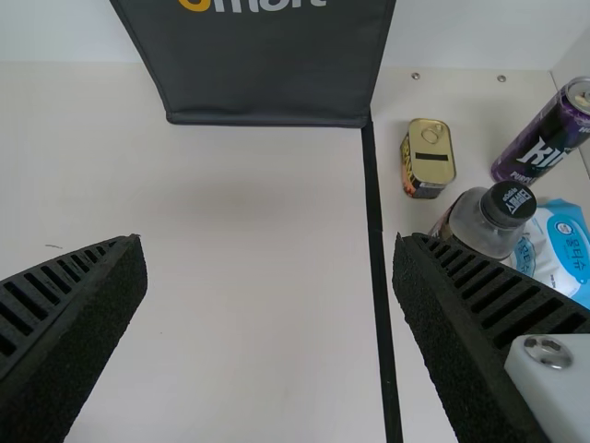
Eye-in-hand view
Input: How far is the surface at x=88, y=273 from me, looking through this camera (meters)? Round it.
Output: That's 0.09 meters.
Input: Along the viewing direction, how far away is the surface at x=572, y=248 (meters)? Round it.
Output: Roughly 0.41 meters.
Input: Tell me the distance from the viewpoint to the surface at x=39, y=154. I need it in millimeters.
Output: Maybe 517 millimeters.
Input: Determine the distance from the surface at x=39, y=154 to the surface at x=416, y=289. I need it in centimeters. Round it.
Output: That's roughly 59 centimeters.
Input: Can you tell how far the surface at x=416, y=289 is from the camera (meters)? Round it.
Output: 0.09 meters.
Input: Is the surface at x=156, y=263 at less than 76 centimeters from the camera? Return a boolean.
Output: true
